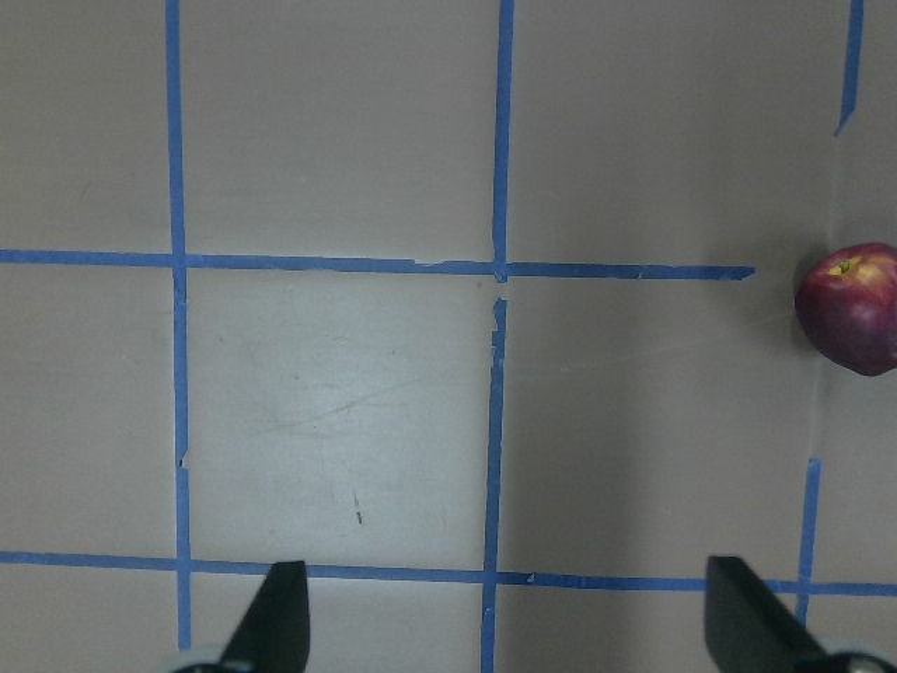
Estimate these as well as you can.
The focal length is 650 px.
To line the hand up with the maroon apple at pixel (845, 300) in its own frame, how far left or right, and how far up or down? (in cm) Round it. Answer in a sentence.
To center the maroon apple at pixel (845, 300) on the tool axis, the gripper moves 24 cm right and 5 cm up.

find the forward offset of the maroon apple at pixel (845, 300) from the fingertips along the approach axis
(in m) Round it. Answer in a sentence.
Counting only the direction the gripper points, the maroon apple at pixel (845, 300) is ahead of the jaw tips by 0.26 m.

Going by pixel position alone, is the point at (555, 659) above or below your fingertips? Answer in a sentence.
The point at (555, 659) appears below the fingertips in the frame.

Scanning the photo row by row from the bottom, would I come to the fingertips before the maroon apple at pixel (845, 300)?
Yes.

